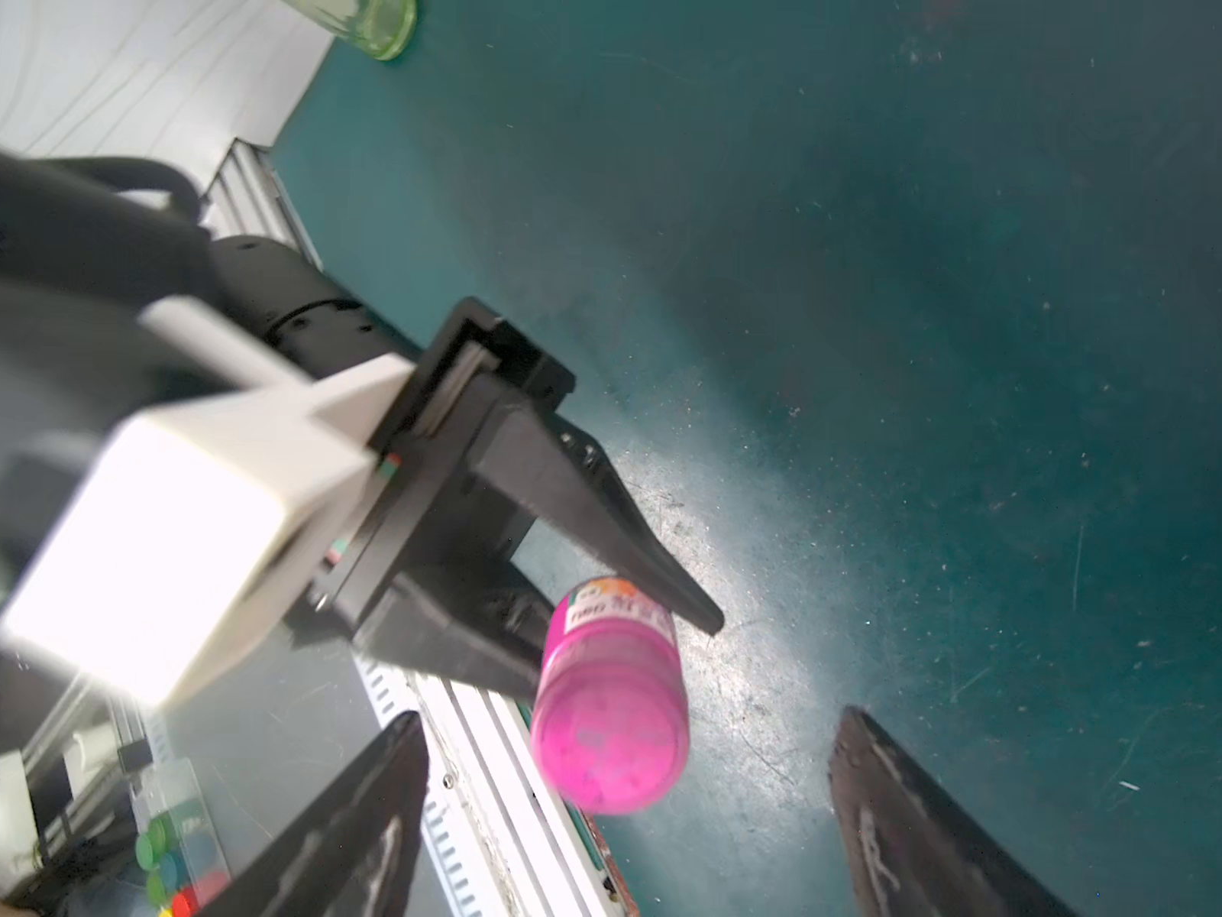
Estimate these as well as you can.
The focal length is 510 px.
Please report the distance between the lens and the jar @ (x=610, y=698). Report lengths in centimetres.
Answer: Approx. 10.6 centimetres
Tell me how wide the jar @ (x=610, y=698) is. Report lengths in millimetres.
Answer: Approx. 32 millimetres
